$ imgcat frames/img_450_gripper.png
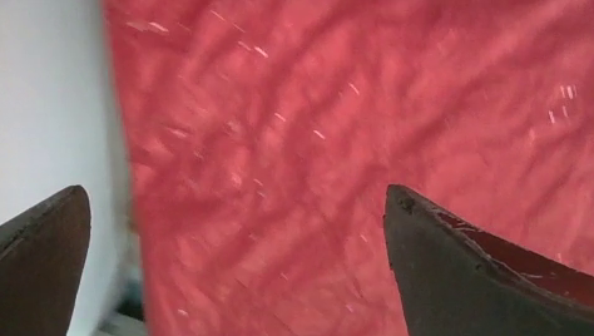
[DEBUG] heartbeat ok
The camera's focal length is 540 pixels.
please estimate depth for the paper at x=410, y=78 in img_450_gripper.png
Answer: 22 cm
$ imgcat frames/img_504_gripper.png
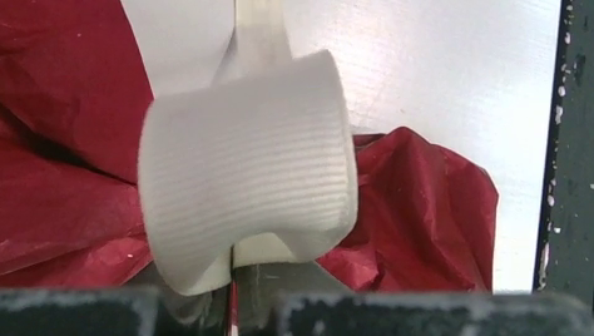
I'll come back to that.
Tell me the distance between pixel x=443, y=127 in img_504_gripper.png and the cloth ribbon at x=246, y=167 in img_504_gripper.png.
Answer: 24 cm
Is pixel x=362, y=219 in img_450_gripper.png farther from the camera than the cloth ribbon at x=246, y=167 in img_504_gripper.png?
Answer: yes
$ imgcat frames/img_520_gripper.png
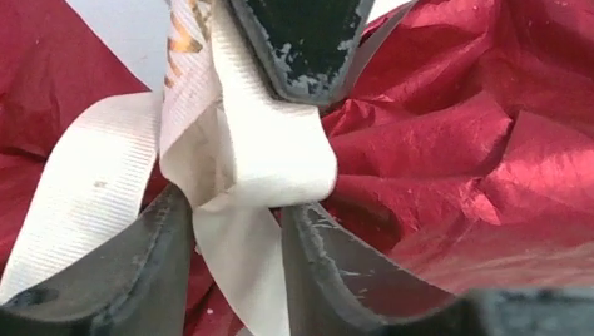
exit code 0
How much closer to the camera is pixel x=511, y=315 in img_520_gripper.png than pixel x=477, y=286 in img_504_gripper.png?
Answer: 22 cm
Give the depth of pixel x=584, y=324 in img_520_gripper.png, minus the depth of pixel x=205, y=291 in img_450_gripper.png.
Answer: -26 cm
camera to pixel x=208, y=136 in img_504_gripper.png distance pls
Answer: 9 cm
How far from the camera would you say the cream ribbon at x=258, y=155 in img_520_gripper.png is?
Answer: 11 cm
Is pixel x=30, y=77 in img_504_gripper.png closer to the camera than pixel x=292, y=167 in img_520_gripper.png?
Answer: no
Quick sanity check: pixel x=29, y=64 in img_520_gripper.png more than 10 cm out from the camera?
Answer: yes
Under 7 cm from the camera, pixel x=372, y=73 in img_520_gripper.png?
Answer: no
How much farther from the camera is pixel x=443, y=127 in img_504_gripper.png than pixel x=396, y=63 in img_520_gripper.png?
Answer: 13 cm
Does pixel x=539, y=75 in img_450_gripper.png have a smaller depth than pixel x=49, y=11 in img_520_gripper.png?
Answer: no
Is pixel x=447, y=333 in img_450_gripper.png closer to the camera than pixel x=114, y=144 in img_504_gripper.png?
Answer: yes
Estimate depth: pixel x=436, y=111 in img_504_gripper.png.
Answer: 31 cm
